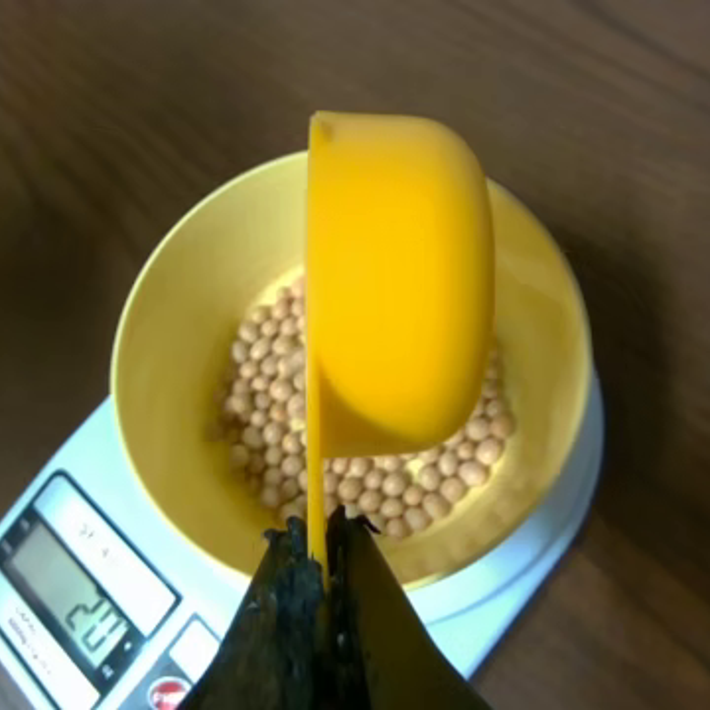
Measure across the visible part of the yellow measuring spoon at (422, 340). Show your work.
Physical span ≈ 2.9 cm
Endpoints: (306, 340), (490, 340)
Apparent span = 490 - 306 = 184 px
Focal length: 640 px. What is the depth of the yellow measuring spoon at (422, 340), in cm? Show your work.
Depth = focal length × physical span / apparent span = 640 × 2.9 / 184 = 10.1 cm
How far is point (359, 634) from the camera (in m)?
0.06
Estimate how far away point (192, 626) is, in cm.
20.3
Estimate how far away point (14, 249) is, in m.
0.30
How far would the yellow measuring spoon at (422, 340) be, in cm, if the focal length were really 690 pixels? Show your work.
Depth = focal length × physical span / apparent span = 690 × 2.9 / 184 = 10.9 cm
